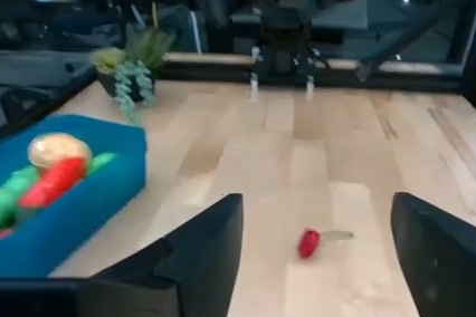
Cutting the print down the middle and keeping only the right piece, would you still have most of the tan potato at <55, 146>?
no
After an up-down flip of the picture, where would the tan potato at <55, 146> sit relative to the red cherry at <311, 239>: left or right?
left
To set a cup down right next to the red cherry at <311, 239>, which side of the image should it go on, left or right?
right
